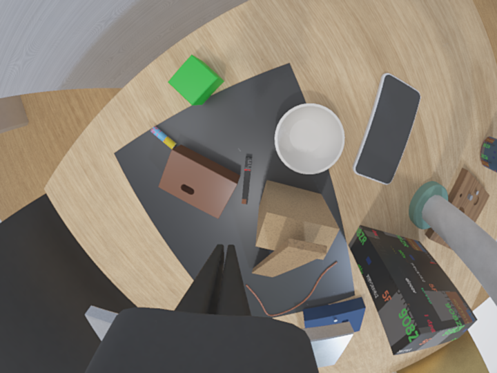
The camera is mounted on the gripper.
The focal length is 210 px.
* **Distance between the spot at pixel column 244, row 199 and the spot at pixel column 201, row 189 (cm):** 7
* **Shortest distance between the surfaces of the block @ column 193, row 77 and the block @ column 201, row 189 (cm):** 7
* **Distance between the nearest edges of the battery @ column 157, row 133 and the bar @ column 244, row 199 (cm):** 10
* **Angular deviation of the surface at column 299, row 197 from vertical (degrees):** 0
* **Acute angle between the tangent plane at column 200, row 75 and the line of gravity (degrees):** 90
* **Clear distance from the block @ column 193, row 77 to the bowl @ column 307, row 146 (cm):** 9
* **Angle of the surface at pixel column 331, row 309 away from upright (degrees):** 0
